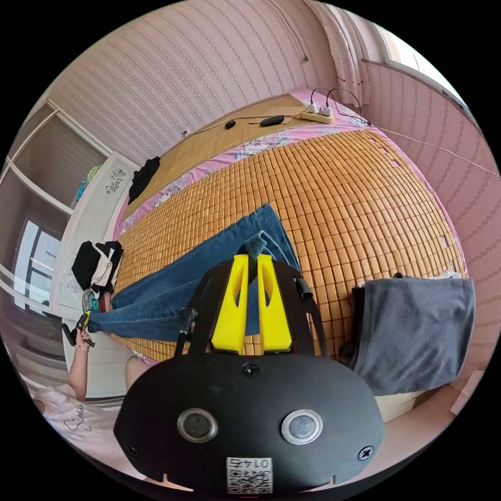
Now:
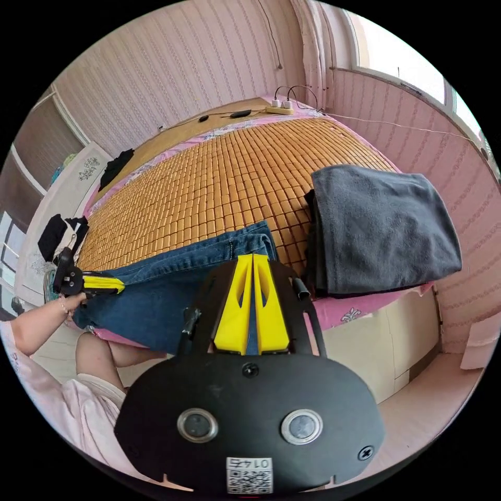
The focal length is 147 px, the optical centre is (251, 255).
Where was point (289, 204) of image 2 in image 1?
[335, 290]
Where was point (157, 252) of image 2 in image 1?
hidden
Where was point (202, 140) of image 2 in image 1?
[232, 159]
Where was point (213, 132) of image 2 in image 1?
[244, 148]
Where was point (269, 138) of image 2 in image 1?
[312, 168]
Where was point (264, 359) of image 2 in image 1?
on the gripper
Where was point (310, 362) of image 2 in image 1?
on the gripper
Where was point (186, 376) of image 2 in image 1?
on the gripper
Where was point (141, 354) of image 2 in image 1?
hidden
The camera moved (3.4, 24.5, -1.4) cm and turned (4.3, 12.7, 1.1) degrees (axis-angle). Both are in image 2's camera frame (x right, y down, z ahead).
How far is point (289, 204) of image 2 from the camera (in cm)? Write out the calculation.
In image 1: (335, 290)
Lens distortion: too large to triangulate
Estimated depth: about 37.1 cm
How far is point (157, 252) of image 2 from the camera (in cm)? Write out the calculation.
In image 1: hidden, so can't triangulate
Estimated depth: about 41.7 cm
